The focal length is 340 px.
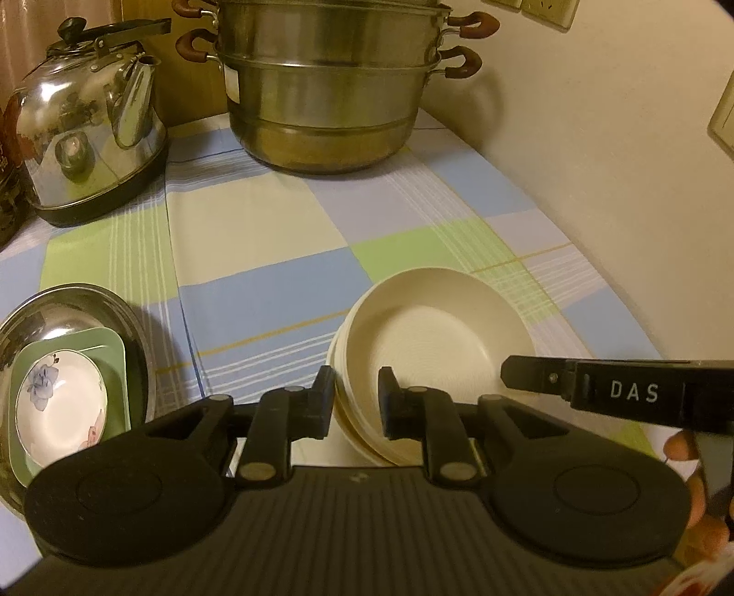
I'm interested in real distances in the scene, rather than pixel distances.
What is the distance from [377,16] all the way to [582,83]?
0.884ft

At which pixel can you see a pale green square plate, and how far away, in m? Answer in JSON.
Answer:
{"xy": [112, 358], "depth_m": 0.223}

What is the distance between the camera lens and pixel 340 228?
351 millimetres

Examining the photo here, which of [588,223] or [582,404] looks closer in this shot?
[582,404]

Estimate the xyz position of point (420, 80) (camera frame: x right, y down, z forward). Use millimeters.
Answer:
(72, -246, 343)

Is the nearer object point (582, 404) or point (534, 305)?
point (582, 404)

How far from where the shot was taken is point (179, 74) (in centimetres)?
39.0

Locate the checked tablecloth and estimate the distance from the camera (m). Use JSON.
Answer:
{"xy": [257, 283], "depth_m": 0.298}

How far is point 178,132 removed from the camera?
0.441 m

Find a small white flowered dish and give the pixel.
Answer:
(60, 404)

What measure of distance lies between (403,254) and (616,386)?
0.258 metres

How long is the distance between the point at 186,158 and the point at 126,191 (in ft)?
0.336

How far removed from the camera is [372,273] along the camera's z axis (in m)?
0.320

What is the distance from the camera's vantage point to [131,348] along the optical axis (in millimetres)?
221

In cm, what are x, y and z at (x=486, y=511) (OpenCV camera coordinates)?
(2.3, 3.9, 4.8)

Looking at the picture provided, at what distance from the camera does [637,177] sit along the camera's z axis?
0.289 metres

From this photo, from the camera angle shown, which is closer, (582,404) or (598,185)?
(582,404)

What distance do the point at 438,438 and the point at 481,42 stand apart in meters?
0.570

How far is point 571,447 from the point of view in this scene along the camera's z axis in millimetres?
60

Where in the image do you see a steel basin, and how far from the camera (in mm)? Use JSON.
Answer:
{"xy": [91, 303], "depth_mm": 227}

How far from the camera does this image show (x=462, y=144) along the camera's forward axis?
0.509m
